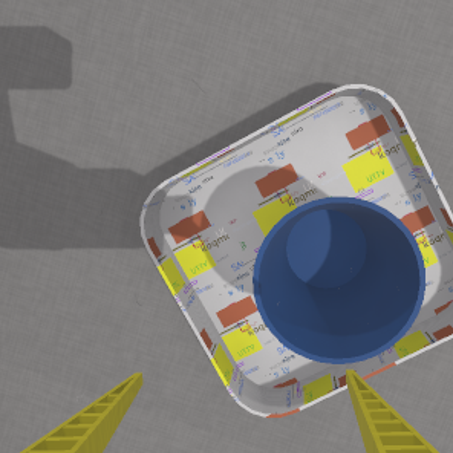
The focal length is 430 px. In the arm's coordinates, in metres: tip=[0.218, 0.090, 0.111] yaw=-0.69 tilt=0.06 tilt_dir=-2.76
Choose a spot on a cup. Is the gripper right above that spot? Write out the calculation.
Cup: at (338, 280)
Going straight down, the gripper lands at: (259, 309)
Offset right in the picture: about 0.050 m
Offset up in the picture: about -0.010 m, ignoring height (the point only appears above the landing spot because of the viewpoint)
Picture right, in the arm's axes = (cos(yaw), sin(yaw)) = (cos(-0.69), sin(-0.69)) = (0.771, -0.637)
Picture up, in the arm's axes = (-sin(yaw), cos(yaw)) = (0.637, 0.771)
Move = offset right * picture right + offset up * picture up = 0.050 * (0.771, -0.637) + (-0.010) * (0.637, 0.771) = (0.032, -0.040) m
Target = tip + move = (0.218, 0.090) + (0.032, -0.040) = (0.250, 0.050) m
Length of the move = sqrt(0.032^2 + (-0.040)^2) = 0.051 m
Lined up (within 0.02 m)? 0.051 >= 0.02, so no
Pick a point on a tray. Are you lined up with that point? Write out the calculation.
Tray: at (263, 185)
Going straight down, the gripper lands at: (259, 309)
Offset right in the picture: about -0.001 m
Offset up in the picture: about 0.058 m
Picture right, in the arm's axes = (cos(yaw), sin(yaw)) = (cos(-0.69), sin(-0.69)) = (0.771, -0.637)
Picture up, in the arm's axes = (-sin(yaw), cos(yaw)) = (0.637, 0.771)
Move = offset right * picture right + offset up * picture up = -0.001 * (0.771, -0.637) + 0.058 * (0.637, 0.771) = (0.036, 0.045) m
Target = tip + move = (0.218, 0.090) + (0.036, 0.045) = (0.254, 0.135) m
Length of the move = sqrt(0.036^2 + 0.045^2) = 0.058 m
Lined up (within 0.02 m)? 0.058 >= 0.02, so no
